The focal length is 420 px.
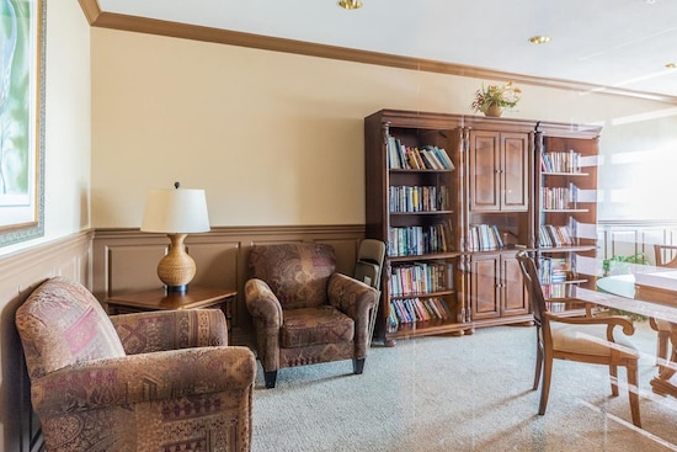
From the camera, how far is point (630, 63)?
12.4 ft

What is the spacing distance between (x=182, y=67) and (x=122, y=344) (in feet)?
7.13

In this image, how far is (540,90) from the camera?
4431mm

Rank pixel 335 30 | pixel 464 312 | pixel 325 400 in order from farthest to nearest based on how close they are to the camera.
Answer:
pixel 464 312 → pixel 335 30 → pixel 325 400

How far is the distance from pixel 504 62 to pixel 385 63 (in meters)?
1.14

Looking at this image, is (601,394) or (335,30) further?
(335,30)

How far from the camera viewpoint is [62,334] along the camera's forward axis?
1.50 meters

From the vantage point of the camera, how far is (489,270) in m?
3.92

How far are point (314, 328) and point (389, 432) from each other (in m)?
0.84

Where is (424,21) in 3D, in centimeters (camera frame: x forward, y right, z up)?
(309, 64, 152)

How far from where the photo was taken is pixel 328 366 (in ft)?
10.3

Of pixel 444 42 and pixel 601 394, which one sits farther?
pixel 444 42

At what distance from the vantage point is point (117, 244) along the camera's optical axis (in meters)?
3.19

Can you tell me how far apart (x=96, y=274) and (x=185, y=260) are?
0.77 metres

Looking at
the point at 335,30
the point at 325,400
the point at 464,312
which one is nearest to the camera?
the point at 325,400

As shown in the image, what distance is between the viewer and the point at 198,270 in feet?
11.1

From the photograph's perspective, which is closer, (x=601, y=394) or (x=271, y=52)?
(x=601, y=394)

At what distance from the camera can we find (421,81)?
401 centimetres

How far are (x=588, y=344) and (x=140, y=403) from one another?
228 centimetres

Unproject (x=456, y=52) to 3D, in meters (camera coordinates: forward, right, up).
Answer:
(3.70, 1.05, 1.55)

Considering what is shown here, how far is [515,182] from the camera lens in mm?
3978

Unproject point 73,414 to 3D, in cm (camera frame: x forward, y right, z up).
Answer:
(146, -89, -63)

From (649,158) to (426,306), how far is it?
116 inches
